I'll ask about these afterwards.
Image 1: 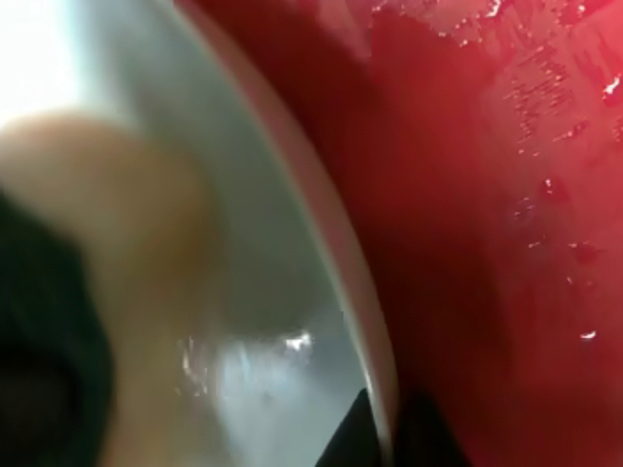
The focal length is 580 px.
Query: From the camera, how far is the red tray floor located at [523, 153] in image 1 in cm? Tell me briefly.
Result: About 7.6 centimetres from the camera.
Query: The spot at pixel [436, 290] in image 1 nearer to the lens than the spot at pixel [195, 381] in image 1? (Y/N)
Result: Y.
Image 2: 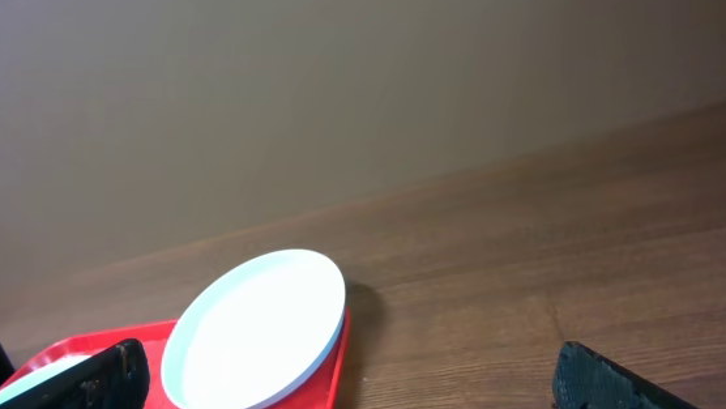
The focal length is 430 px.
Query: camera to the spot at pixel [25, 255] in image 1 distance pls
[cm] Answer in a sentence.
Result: I'd estimate 10.3 centimetres.
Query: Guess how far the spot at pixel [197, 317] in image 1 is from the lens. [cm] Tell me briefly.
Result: 10.9 centimetres, roughly.
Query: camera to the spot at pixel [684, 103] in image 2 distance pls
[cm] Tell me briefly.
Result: Roughly 55.7 centimetres.
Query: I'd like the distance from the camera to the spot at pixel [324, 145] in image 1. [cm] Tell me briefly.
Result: About 9.4 centimetres from the camera.
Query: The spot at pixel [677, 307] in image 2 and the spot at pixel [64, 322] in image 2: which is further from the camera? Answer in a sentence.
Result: That would be the spot at pixel [64, 322] in image 2.
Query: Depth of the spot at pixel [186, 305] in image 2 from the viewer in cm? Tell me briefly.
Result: 51.3 centimetres, roughly.
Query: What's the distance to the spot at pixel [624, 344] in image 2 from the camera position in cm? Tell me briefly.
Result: 28.8 centimetres, roughly.
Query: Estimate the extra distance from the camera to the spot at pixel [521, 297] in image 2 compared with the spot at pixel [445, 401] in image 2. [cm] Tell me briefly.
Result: Close to 6.5 centimetres.
